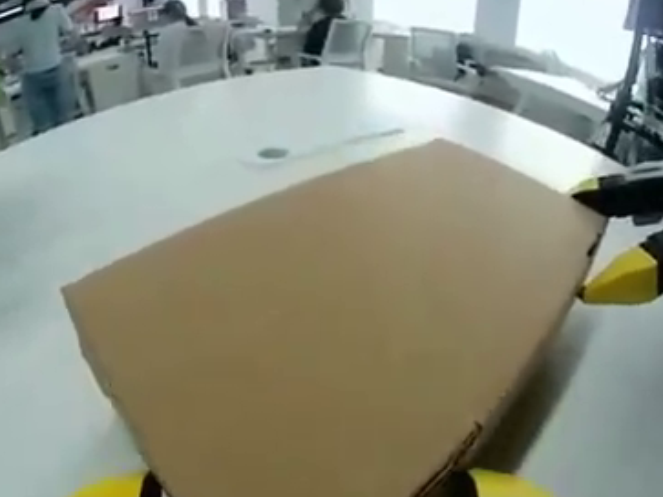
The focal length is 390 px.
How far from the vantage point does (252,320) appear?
129 mm

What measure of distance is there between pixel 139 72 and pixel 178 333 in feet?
10.53

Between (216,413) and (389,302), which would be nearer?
(216,413)

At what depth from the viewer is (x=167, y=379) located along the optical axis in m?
0.11

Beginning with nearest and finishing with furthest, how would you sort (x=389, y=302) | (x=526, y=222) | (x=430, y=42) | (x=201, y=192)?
(x=389, y=302) < (x=526, y=222) < (x=201, y=192) < (x=430, y=42)

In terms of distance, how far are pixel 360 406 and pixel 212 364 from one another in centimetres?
4.7

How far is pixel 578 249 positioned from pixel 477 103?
855 mm

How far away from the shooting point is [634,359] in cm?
24.4

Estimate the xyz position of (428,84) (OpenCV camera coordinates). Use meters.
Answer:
(0.943, -1.604, 3.460)

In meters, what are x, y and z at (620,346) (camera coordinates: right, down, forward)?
(0.249, 0.070, 0.256)

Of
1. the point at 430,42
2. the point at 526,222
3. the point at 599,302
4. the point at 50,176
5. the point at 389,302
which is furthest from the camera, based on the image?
the point at 430,42

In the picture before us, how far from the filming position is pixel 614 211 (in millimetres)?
228

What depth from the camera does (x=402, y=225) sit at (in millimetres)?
187

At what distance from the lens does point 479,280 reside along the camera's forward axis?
0.516 feet

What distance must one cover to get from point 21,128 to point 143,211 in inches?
123.97

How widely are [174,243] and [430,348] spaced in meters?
0.12

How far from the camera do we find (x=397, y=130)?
2.044 ft

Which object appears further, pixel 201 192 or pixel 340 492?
pixel 201 192

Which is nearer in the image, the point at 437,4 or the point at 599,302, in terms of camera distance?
the point at 599,302

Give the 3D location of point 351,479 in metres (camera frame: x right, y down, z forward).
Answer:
(0.006, 0.058, 0.086)

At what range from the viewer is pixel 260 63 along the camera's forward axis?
4.07 metres

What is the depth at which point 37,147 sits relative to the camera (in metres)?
0.61

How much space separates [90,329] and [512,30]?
547.5 cm
